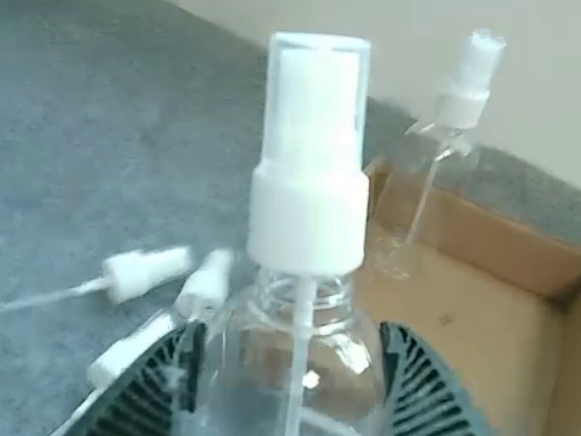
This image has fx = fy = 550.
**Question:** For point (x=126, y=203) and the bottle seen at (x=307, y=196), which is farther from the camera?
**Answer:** Point (x=126, y=203)

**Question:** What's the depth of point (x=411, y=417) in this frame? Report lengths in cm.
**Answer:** 9.2 cm

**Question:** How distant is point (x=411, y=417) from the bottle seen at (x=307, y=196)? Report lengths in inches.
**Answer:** 1.6 in

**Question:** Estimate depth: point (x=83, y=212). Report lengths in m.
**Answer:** 0.333 m

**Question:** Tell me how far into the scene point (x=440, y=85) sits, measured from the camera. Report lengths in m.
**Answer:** 0.486 m

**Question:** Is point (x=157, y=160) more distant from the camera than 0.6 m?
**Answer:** Nope

